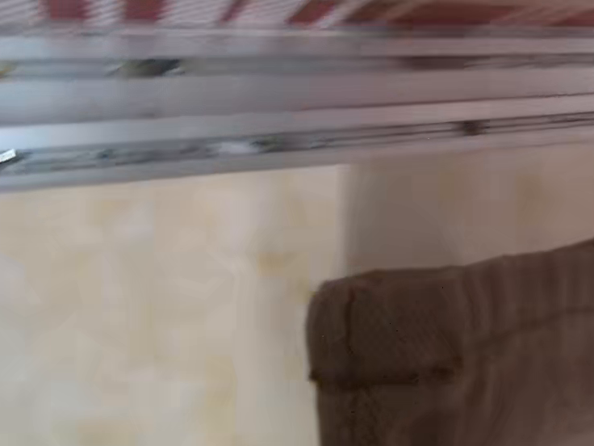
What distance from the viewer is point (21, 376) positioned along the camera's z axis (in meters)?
0.217

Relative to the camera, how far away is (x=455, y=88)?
322 mm

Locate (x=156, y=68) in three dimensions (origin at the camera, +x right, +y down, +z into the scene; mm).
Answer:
(-67, -70, 276)

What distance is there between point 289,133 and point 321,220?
4.6 centimetres

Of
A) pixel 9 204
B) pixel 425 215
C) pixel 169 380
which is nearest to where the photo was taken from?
pixel 9 204

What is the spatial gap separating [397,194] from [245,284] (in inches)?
3.35

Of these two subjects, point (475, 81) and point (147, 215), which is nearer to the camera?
point (147, 215)

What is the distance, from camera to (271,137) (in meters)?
0.268

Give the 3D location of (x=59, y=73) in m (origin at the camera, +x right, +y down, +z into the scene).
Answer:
(-0.109, -0.064, 0.266)

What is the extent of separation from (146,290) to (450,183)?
15.5 centimetres

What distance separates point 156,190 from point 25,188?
0.155 feet

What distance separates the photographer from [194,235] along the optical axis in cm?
23.5

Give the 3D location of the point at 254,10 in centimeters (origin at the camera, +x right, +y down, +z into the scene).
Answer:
(-1.8, -9.3, 26.0)

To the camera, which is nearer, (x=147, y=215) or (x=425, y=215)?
(x=147, y=215)

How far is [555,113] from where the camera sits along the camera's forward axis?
32.0 centimetres

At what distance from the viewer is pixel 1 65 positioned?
25.8 cm

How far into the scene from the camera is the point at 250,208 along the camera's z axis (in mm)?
242

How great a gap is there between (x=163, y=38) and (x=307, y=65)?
0.244ft

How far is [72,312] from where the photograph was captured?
221mm

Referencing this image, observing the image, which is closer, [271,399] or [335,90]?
[271,399]

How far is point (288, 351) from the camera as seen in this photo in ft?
0.825

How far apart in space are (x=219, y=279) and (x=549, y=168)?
0.193 metres

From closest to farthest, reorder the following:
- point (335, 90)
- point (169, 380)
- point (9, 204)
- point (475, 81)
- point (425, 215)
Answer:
point (9, 204) < point (169, 380) < point (425, 215) < point (335, 90) < point (475, 81)
